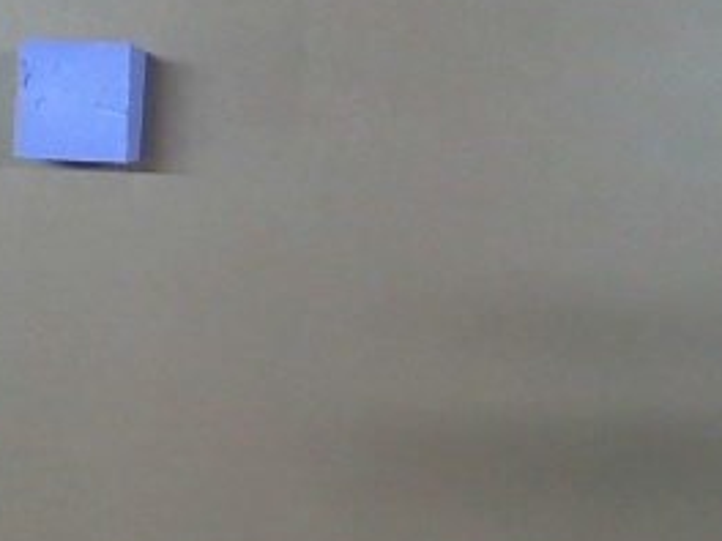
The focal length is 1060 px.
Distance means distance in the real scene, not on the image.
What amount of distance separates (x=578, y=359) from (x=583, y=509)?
0.090 metres

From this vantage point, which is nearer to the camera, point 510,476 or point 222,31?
point 222,31

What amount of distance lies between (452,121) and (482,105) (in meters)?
0.019

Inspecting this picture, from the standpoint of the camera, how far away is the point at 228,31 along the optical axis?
0.591 meters

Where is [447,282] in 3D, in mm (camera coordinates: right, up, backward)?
(48, -7, -618)

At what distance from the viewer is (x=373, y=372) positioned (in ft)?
2.036

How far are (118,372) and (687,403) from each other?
332 mm

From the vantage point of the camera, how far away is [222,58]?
0.593 m

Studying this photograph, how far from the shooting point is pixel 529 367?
62.8 centimetres

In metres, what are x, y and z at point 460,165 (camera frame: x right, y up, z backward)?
(0.056, 0.061, -0.611)

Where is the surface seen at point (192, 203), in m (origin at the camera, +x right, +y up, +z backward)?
(-0.097, 0.039, -0.601)

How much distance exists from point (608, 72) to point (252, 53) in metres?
0.202

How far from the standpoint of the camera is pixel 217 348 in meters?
0.611

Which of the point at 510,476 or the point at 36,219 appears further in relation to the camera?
the point at 510,476

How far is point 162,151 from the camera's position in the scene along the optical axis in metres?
0.596

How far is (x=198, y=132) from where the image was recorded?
0.596 metres

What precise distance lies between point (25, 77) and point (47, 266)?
0.120 metres

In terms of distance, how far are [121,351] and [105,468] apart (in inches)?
2.78

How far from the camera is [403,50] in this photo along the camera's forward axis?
601mm

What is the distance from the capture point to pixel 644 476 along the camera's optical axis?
0.642m
